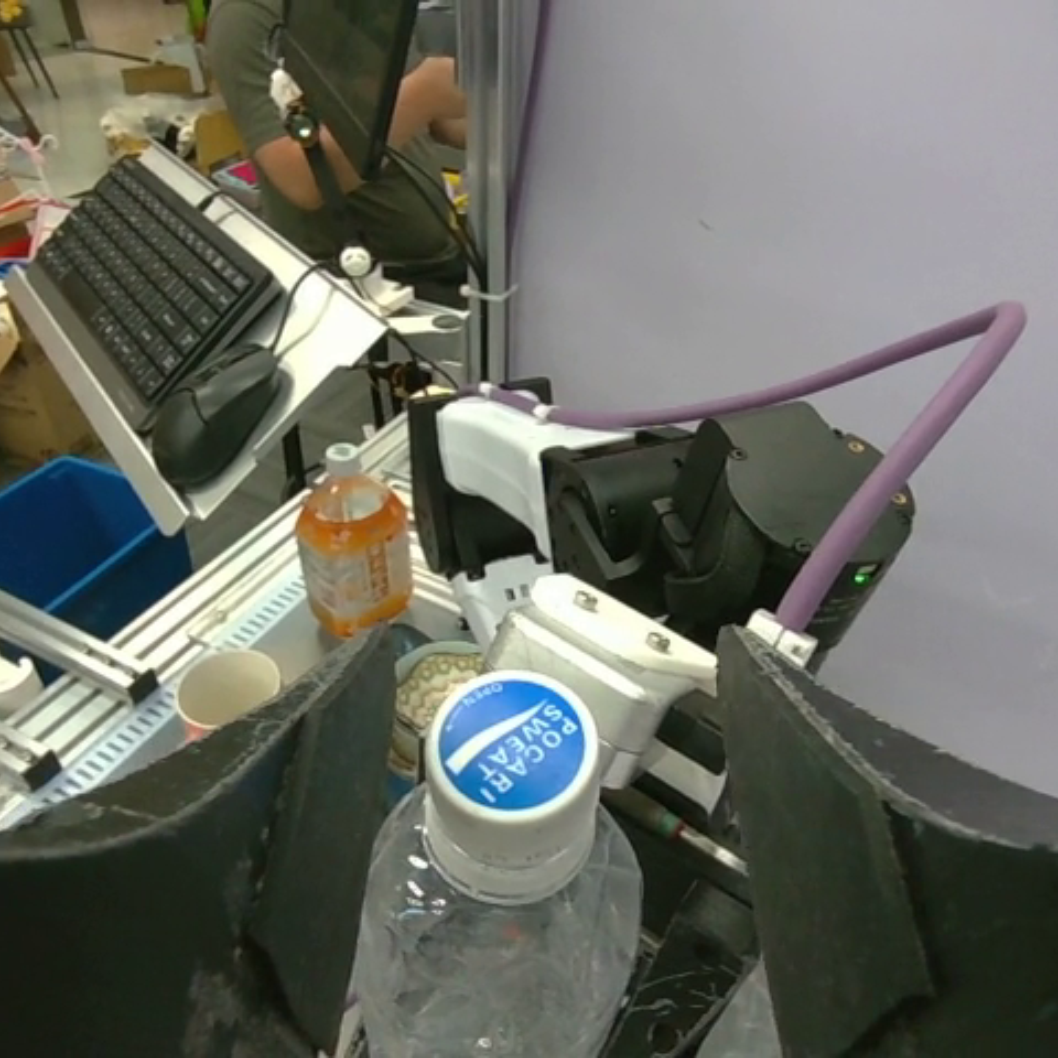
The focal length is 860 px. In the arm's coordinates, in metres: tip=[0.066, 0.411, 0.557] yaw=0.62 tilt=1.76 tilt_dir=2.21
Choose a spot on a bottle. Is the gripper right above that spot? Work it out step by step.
Bottle: pixel (501, 909)
Where the gripper would land: (555, 677)
Error right in the picture ~ -0.007 m
Error up in the picture ~ -0.024 m
Picture right, in the arm's axes = (cos(yaw), sin(yaw)) = (cos(0.62), sin(0.62)) = (0.814, 0.581)
Picture up, in the arm's axes = (-sin(yaw), cos(yaw)) = (-0.581, 0.814)
Move = error right * picture right + error up * picture up = -0.007 * (0.814, 0.581) + (-0.024) * (-0.581, 0.814) = (0.008, -0.024) m
New position = tip + move = (0.066, 0.411) + (0.008, -0.024) = (0.074, 0.387) m
Length of the move = sqrt(0.008**2 + (-0.024)**2) = 0.025 m
Lined up (within 0.02 m)? 0.025 >= 0.02, so no
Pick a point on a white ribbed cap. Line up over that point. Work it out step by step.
White ribbed cap: pixel (512, 743)
Where the gripper would land: (555, 677)
Error right in the picture ~ -0.007 m
Error up in the picture ~ -0.013 m
Picture right, in the arm's axes = (cos(yaw), sin(yaw)) = (cos(0.62), sin(0.62)) = (0.814, 0.581)
Picture up, in the arm's axes = (-sin(yaw), cos(yaw)) = (-0.581, 0.814)
Move = error right * picture right + error up * picture up = -0.007 * (0.814, 0.581) + (-0.013) * (-0.581, 0.814) = (0.002, -0.015) m
New position = tip + move = (0.066, 0.411) + (0.002, -0.015) = (0.068, 0.396) m
Length of the move = sqrt(0.002**2 + (-0.015)**2) = 0.015 m
Lined up before the move (within 0.02 m)? 0.015 < 0.02, so yes
